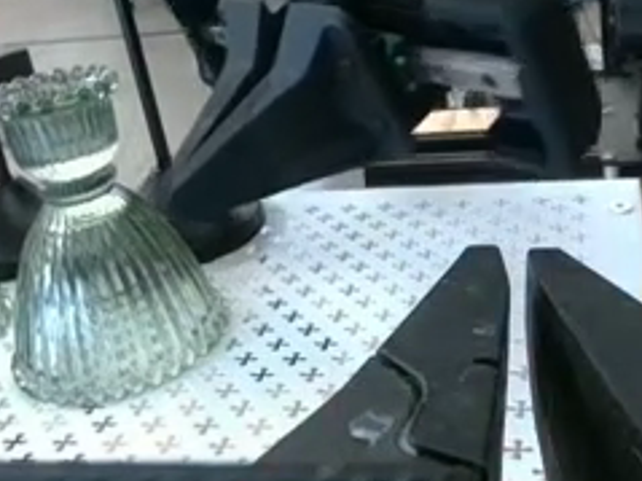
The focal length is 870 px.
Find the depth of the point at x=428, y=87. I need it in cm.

I'd say 28.0 cm.

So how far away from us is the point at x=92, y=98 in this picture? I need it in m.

0.286 m, roughly.

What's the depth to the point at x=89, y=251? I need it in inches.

Maybe 11.6 in.

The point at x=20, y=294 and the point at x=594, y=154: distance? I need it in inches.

My estimate is 21.2 in.

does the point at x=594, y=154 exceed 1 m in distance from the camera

No.

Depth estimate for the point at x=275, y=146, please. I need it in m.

I'd say 0.281 m.

